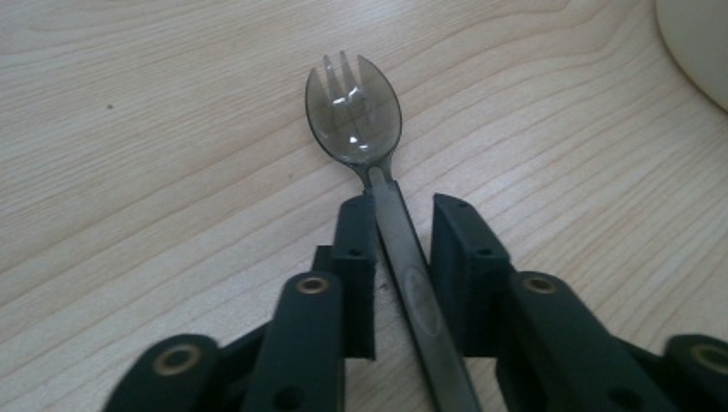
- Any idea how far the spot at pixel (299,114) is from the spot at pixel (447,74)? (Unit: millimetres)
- Around 58 mm, point to point.
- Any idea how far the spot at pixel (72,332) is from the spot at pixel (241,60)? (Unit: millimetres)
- Around 107 mm, point to point.
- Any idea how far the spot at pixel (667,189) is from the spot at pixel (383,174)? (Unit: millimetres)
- Around 96 mm, point to point.
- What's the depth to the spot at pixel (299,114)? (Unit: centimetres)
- About 13.1 cm.
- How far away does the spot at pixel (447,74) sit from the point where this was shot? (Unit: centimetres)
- 14.2 cm or so.
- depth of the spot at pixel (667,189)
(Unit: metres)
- Maybe 0.121 m.
